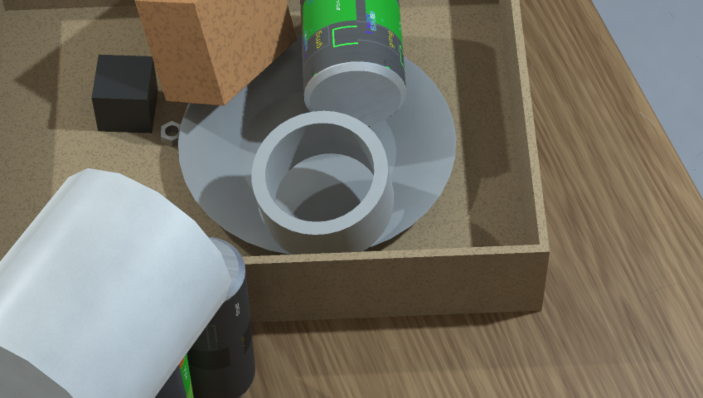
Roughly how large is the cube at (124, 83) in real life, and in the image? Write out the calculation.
True size ≈ 5.7 cm
Endpoints: (123, 132), (126, 56)
Apparent size = √((126 − 123)² + (132 − 56)²) = 76 px
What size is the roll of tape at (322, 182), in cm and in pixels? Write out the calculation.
True size ≈ 10.0 cm
Endpoints: (319, 111), (325, 253)
Apparent size = √((325 − 319)² + (253 − 111)²) = 142 px
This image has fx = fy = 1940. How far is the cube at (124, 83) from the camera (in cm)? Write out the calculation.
Distance = focal length × true size / apparent size = 1940 × 5.7 / 76 = 145.5 cm
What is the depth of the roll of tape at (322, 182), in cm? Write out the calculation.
Distance = focal length × true size / apparent size = 1940 × 10.0 / 142 = 136.6 cm
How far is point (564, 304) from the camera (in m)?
1.37
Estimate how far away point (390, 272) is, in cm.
131.4
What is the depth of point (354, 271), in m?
1.31
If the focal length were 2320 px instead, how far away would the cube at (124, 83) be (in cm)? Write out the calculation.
Distance = focal length × true size / apparent size = 2320 × 5.7 / 76 = 174.0 cm
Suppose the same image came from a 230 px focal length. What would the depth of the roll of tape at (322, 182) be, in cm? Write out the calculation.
Distance = focal length × true size / apparent size = 230 × 10.0 / 142 = 16.2 cm
